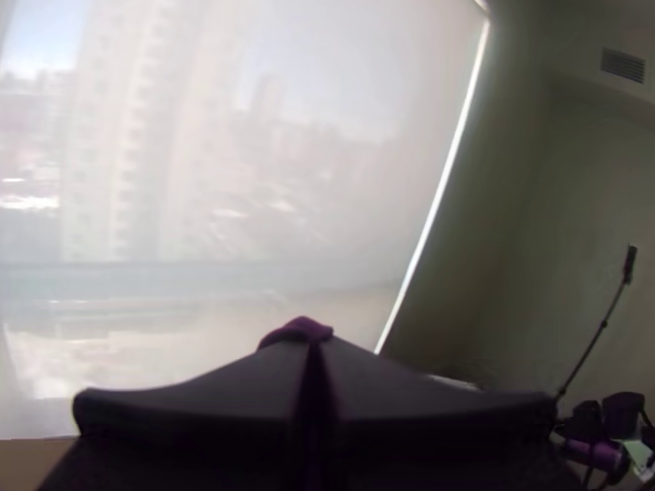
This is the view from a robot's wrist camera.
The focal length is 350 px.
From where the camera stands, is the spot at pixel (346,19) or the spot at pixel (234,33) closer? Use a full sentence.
The nearer to the camera, of the spot at pixel (346,19) and the spot at pixel (234,33), is the spot at pixel (234,33).
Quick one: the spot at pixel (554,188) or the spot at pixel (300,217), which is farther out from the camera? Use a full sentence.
From the camera's viewpoint, the farther of the spot at pixel (300,217) and the spot at pixel (554,188) is the spot at pixel (554,188).
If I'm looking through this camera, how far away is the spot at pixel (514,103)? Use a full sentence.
The camera sees the spot at pixel (514,103) at a depth of 130.5 cm.
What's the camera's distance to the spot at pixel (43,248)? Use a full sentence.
The distance between the camera and the spot at pixel (43,248) comes out to 51.9 cm.
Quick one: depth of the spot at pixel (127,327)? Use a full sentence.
From where the picture was taken, the spot at pixel (127,327) is about 70.6 cm away.
